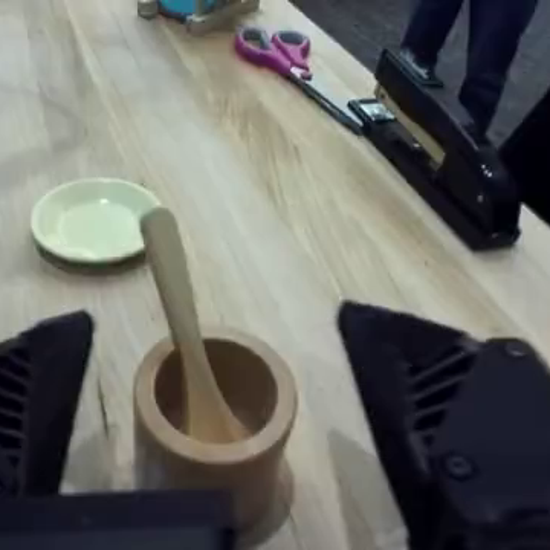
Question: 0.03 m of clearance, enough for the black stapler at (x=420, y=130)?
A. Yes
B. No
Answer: B

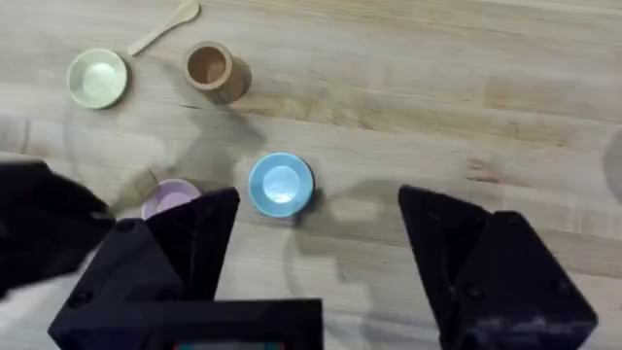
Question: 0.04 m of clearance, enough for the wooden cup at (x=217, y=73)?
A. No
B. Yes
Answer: A

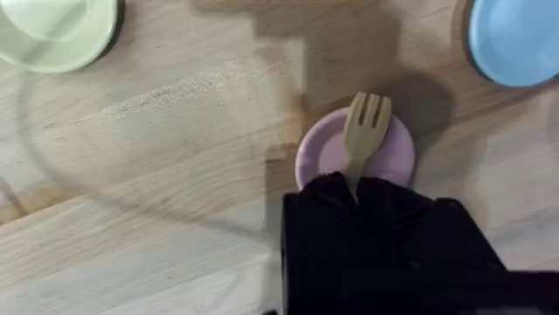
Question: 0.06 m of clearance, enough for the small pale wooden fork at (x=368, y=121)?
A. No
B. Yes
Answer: B

